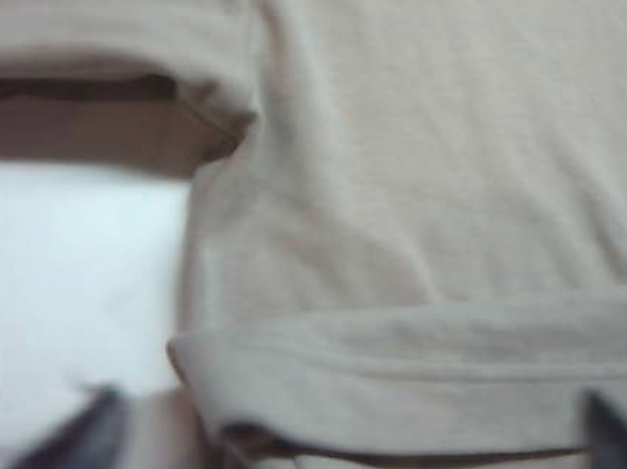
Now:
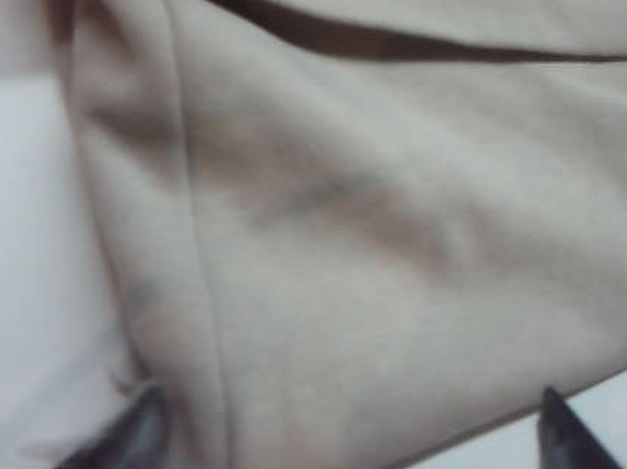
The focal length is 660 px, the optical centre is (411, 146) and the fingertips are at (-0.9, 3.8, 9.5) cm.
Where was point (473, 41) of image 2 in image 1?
[519, 449]
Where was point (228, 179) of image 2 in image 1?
out of view
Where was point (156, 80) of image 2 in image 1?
out of view
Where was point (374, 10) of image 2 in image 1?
[440, 436]
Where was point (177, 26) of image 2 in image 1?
out of view
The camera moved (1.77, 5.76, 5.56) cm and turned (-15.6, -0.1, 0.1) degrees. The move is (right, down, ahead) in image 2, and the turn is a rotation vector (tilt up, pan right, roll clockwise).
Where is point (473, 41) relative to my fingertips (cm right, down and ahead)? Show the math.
In image 1: (519, 449)
Lens distortion: small
Corrected for the turn = (519, 449) rotated by (15.6, 0.1, -0.1) degrees = (512, 251)
Disparity in y = 251 - 41 = 210 px
Pixels from centre = 251 - 146 = 105 px
Depth = (focal length * move down - pixels from centre * move ahead) / disparity = (660 * 5.76 - 105 * 5.56) / 210 = (3801.6 - 583.8) / 210 = 3217.8 / 210 = 15.3 cm
Right of the camera = (x - centre x) * depth / focal length = (473 - 411) * 15.3 / 660 = 1.4 cm
Down from the camera = (y - centre y) * depth / focal length = (41 - 146) * 15.3 / 660 = -2.4 cm
Offset = (right, down, depth) - fingertips = (1.4, -2.4, 15.3) - (-0.9, 3.8, 9.5) = (2.3, -6.2, 5.8) cm
If I closed now, would that point be between the fingertips? no
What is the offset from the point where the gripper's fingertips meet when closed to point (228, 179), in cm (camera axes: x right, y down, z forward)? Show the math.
In image 1: out of view, so can't triangulate
Estimated depth ≈ 13.0 cm
Right of the camera = (x - centre x) * depth / focal length = (228 - 411) * 13.0 / 660 = -3.6 cm
Down from the camera = (y - centre y) * depth / focal length = (179 - 146) * 13.0 / 660 = 0.7 cm
Offset = (right, down, depth) - fingertips = (-3.6, 0.7, 13.0) - (-0.9, 3.8, 9.5) = (-2.7, -3.1, 3.5) cm
If I closed now, would that point be between the fingertips? no
